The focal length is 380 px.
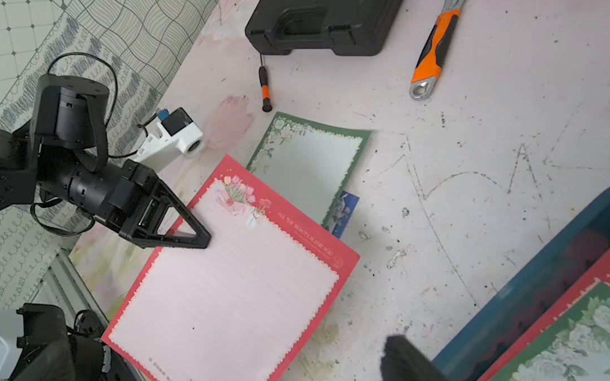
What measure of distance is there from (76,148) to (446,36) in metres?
0.444

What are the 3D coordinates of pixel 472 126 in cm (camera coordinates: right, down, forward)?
(17.1, -6.7, 44.7)

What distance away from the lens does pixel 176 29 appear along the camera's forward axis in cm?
80.7

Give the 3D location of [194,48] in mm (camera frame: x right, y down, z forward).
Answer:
(-249, -300, 795)

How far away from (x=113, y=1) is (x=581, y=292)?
800 millimetres

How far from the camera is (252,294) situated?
38.3 cm

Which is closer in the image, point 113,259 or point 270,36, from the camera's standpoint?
point 270,36

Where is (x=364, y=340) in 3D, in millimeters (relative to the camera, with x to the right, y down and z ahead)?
(53, 136, 412)

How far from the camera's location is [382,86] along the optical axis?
51.8cm

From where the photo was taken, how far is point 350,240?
458 mm

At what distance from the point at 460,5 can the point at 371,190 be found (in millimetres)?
246

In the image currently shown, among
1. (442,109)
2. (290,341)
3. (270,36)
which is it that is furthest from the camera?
(270,36)

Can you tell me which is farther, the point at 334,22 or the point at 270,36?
the point at 270,36

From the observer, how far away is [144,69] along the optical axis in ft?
2.537

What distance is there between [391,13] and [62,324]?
602mm

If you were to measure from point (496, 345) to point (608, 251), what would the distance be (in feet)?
0.345

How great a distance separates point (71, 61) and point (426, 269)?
0.689 meters

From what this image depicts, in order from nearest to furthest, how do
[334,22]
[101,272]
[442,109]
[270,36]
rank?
[442,109]
[334,22]
[270,36]
[101,272]

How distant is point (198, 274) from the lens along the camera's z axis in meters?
0.384

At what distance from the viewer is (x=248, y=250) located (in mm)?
386

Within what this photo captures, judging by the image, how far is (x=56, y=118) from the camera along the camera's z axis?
1.056ft

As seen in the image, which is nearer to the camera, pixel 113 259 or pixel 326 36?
pixel 326 36

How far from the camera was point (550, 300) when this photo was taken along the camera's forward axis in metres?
0.352
